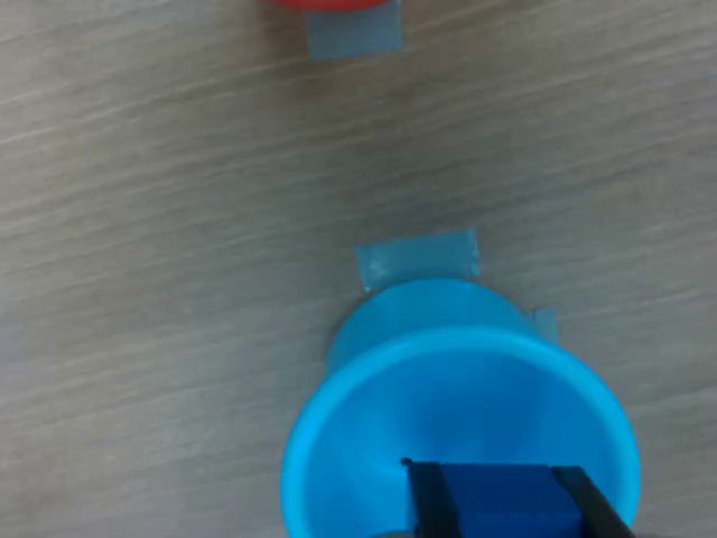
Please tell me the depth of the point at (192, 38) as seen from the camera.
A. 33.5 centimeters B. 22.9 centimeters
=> B.
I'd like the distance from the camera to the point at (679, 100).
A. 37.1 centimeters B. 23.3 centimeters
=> B.
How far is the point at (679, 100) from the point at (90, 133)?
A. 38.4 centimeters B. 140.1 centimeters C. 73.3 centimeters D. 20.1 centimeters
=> D.
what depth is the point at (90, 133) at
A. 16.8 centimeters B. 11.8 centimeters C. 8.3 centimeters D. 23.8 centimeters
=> D.
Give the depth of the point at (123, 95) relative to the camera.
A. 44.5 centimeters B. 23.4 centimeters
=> B.
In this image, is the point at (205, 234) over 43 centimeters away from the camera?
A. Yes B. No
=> B.
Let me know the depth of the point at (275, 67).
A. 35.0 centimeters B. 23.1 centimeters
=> B.
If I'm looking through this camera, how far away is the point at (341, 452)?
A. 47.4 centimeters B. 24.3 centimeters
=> B.
